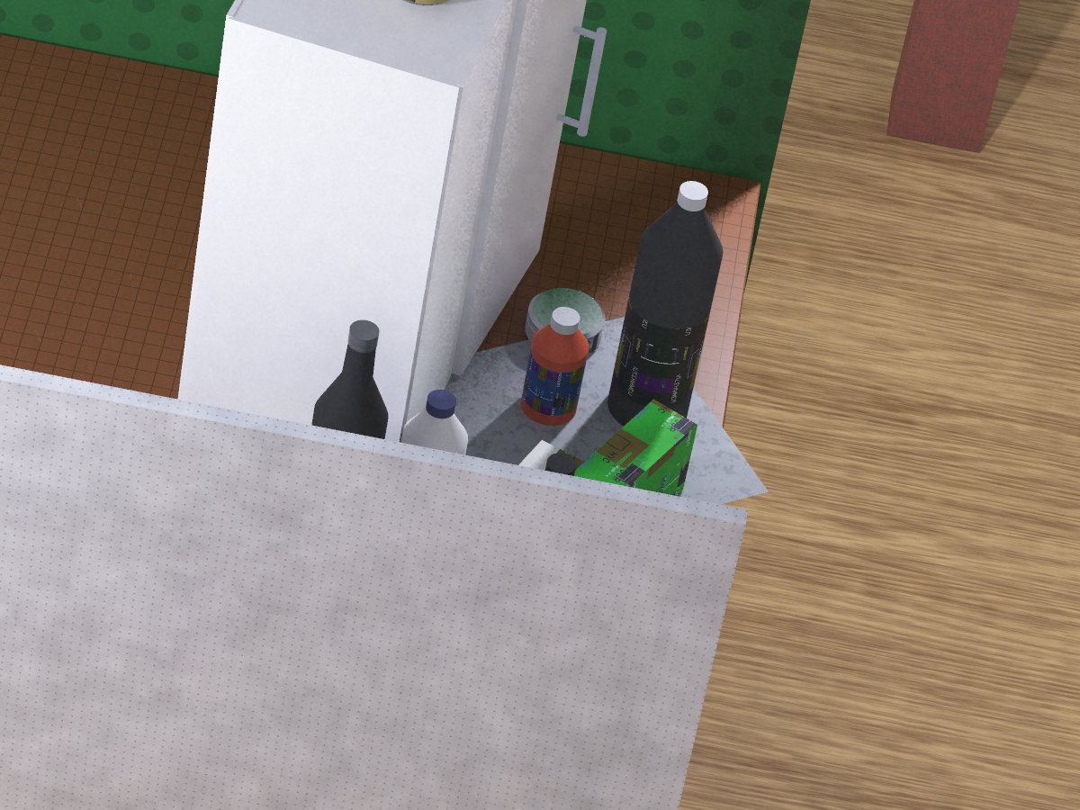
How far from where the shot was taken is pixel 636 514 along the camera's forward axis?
4672 millimetres

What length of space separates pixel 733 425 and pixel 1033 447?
389 mm

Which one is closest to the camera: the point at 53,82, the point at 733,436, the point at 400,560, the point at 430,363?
the point at 400,560

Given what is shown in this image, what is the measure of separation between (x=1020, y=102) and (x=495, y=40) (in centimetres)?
202.5

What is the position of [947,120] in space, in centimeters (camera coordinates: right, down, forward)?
(55.1, -38.6, 675.2)

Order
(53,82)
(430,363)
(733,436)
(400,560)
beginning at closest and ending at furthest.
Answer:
(400,560) → (430,363) → (53,82) → (733,436)

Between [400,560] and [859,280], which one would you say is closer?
[400,560]

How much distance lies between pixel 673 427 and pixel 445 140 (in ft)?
1.616

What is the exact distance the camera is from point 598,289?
5.536 m

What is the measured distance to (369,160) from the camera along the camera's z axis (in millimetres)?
4960

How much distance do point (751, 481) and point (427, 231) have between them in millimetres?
547

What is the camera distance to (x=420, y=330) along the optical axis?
200.39 inches

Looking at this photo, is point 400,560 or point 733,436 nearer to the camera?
point 400,560

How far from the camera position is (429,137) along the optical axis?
4.919 m

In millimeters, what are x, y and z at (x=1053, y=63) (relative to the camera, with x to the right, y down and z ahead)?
(716, -476, 6955)

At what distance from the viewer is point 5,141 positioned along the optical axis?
5576mm

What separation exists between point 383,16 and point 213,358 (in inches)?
18.24

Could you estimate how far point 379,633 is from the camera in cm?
482.0

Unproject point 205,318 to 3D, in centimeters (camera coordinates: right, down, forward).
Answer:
(-34.6, -9.0, 515.9)

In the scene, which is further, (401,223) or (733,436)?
(733,436)

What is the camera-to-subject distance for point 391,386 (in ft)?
16.883

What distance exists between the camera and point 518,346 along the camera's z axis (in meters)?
5.448

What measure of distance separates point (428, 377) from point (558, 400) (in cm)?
17.1
